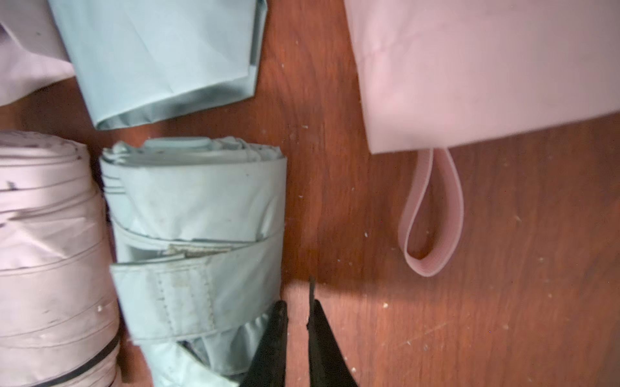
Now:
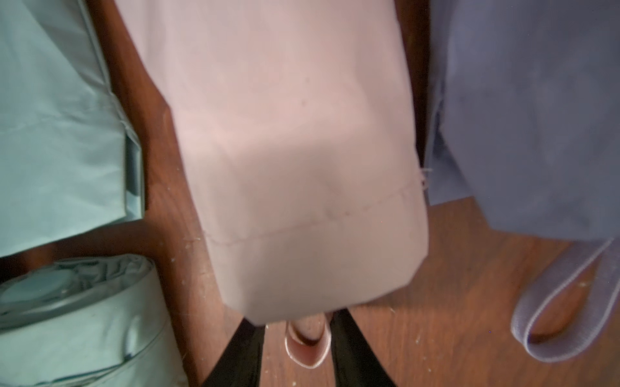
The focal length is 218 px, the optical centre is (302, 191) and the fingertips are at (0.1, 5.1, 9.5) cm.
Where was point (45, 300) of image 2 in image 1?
[196, 150]
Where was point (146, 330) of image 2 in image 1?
[277, 216]
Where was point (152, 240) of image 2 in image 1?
[254, 127]
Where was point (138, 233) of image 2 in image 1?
[244, 117]
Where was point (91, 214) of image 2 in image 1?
[218, 66]
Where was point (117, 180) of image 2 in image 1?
[247, 33]
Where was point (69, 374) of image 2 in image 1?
[208, 237]
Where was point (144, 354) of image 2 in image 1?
[271, 242]
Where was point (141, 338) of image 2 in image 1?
[273, 223]
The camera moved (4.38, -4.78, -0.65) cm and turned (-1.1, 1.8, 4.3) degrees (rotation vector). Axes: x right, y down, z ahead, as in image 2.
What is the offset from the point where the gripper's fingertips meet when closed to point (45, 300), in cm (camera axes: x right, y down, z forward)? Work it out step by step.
Match in image 1: (196, 150)
Lens distortion: small
Without the rotation = (196, 150) rotated by (1.1, -1.8, -4.3) degrees = (184, 153)
Parallax in y = 153 − 300 = -147 px
Pixels from centre = 153 − 191 = -38 px
Depth = (focal length × move down − pixels from centre × move ahead) ÷ parallax = (218 × (-4.78) − (-38) × (-0.65)) ÷ (-147) = (-1042.04 − 24.7) ÷ (-147) = -1066.74 ÷ (-147) = 7.3 cm
Right of the camera ≈ -8.6 cm
Down from the camera ≈ 3.4 cm
From the fingertips = (right, down, depth) − fingertips = (-8.6, 3.4, 7.3) − (0.1, 5.1, 9.5) = (-8.7, -1.7, -2.2) cm
If I closed now, would that point be between the fingertips? no
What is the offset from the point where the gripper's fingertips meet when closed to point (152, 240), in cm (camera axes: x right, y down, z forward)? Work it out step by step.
Match in image 1: (254, 127)
Lens distortion: small
Without the rotation = (254, 127) rotated by (1.1, -1.8, -4.3) degrees = (242, 126)
Parallax in y = 126 − 240 = -114 px
Pixels from centre = 126 − 191 = -65 px
Depth = (focal length × move down − pixels from centre × move ahead) ÷ parallax = (218 × (-4.78) − (-65) × (-0.65)) ÷ (-114) = (-1042.04 − 42.25) ÷ (-114) = -1084.29 ÷ (-114) = 9.5 cm
Right of the camera = (x − centre x) × depth ÷ focal length = (152 − 302) × 9.5 ÷ 218 = -6.5 cm
Down from the camera = (y − centre y) × depth ÷ focal length = (240 − 191) × 9.5 ÷ 218 = 2.1 cm
From the fingertips = (right, down, depth) − fingertips = (-6.5, 2.1, 9.5) − (0.1, 5.1, 9.5) = (-6.6, -3.0, 0.0) cm
If I closed now, would that point be between the fingertips? no
